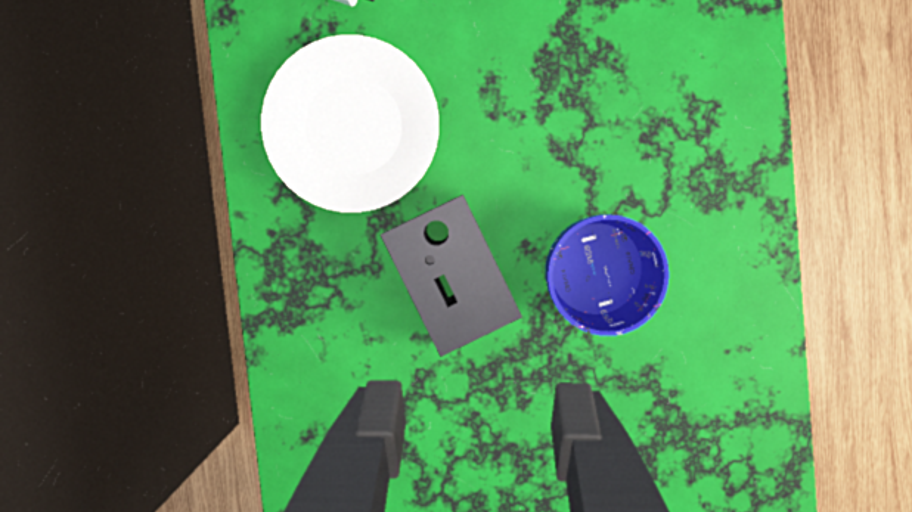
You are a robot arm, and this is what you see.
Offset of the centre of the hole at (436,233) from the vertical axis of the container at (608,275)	154 millimetres
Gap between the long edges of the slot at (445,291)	10 millimetres
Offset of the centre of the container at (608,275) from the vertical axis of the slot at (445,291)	142 millimetres
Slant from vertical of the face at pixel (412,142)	65°
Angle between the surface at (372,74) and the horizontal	25°
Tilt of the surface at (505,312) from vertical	90°
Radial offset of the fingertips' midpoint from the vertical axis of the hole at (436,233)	29 millimetres
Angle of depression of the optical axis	83°
